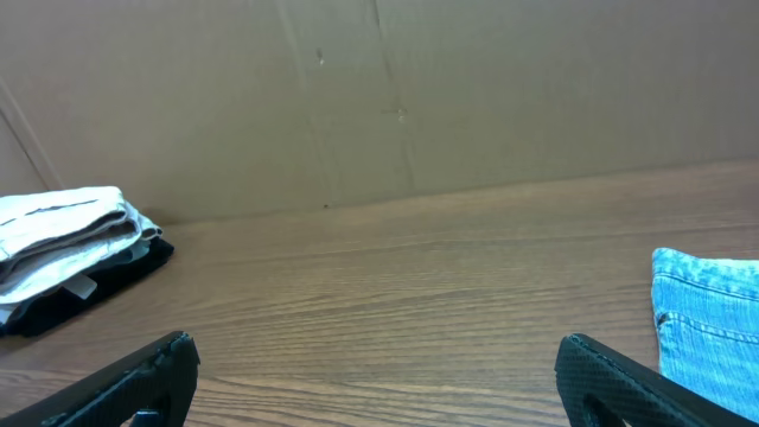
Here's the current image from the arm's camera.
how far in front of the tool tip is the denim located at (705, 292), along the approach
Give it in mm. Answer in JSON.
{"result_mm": 186}
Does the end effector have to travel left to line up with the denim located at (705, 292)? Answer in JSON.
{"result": false}
